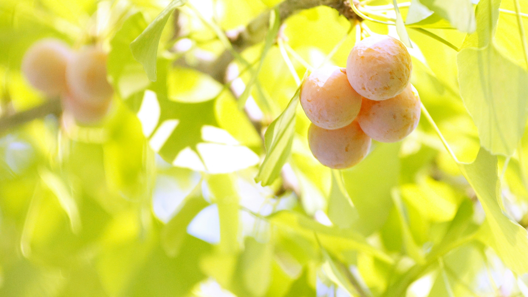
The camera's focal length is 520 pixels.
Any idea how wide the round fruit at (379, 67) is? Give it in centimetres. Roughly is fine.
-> 2 centimeters
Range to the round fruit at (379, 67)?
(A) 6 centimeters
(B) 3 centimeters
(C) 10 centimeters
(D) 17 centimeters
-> D
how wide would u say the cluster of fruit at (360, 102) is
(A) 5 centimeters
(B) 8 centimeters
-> A
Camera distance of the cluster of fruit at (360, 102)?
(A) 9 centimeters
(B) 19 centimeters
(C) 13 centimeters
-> B
